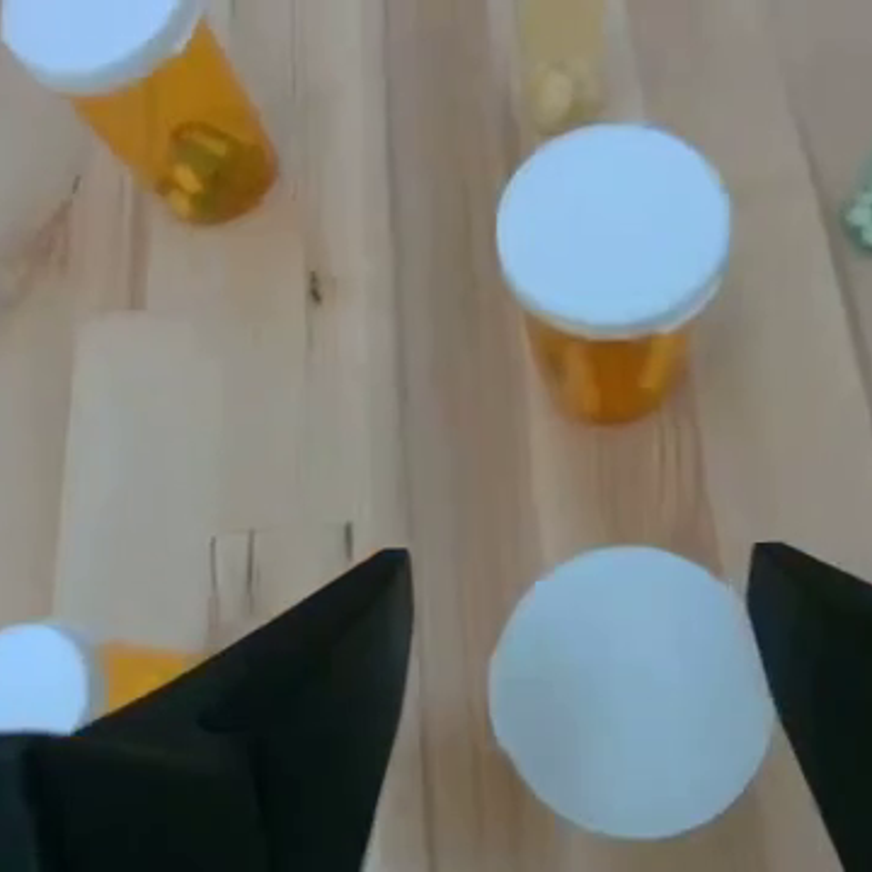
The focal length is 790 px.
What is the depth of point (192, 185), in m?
0.227
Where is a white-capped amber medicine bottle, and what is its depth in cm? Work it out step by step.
Position in the image: (618, 209)
Edges: (523, 305), (729, 226)
Apparent span = √((729 − 523)² + (305 − 226)²) = 221 px
Actual span ≈ 4.3 cm
Distance = focal length × actual span / apparent span = 790 × 4.3 / 221 = 15.4 cm
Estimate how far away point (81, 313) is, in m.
0.238
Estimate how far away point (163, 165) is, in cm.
21.7
